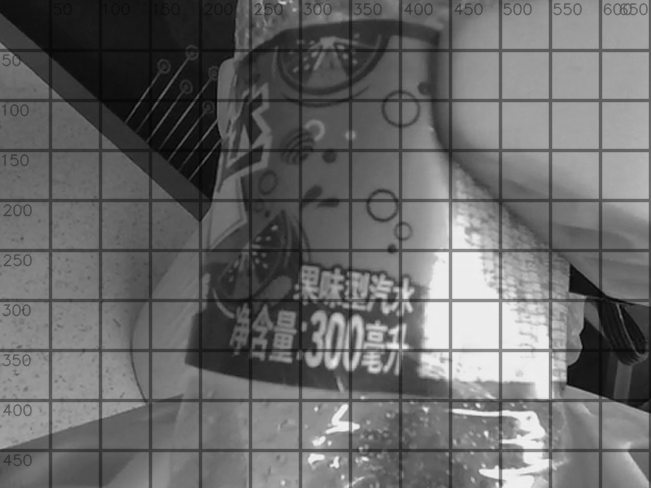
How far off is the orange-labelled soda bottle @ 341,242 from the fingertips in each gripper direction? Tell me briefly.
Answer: The move is 0.4 centimeters left, 4.4 centimeters up and 1.5 centimeters back.
